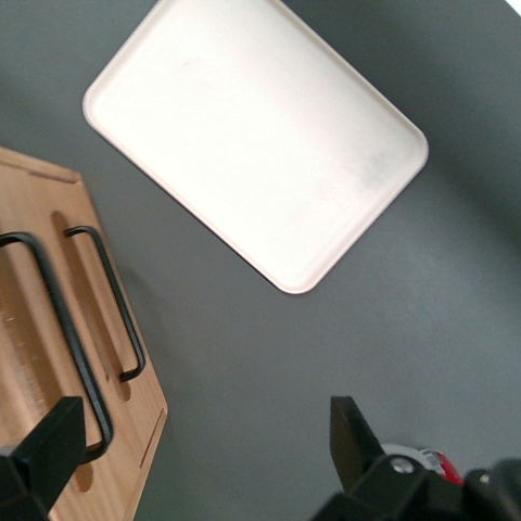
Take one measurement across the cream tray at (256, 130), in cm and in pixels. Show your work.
Actual span ≈ 38.8 cm
Edges: (140, 24), (371, 224)
Apparent span = √((371 - 140)² + (224 - 24)²) = 306 px
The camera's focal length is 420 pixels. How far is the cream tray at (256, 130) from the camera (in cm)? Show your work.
Distance from the camera = focal length · actual span / apparent span = 420 · 38.8 / 306 = 53.3 cm
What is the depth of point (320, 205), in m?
0.543
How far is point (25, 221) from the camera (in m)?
0.346
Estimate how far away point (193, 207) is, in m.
0.544
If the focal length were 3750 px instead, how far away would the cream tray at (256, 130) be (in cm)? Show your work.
Distance from the camera = focal length · actual span / apparent span = 3750 · 38.8 / 306 = 475.5 cm
